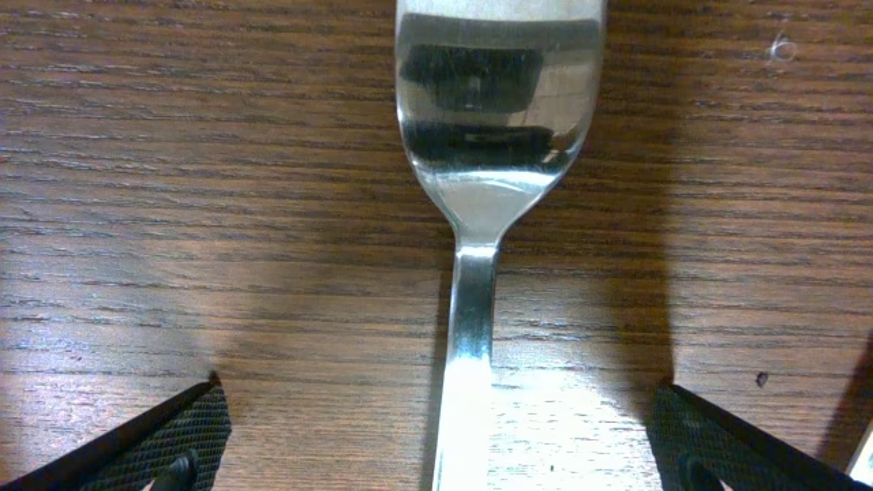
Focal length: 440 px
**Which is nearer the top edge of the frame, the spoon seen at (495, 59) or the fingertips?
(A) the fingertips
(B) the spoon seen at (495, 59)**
B

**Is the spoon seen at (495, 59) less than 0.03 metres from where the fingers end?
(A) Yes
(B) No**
B

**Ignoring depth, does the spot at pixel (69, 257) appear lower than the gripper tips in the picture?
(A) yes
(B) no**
B

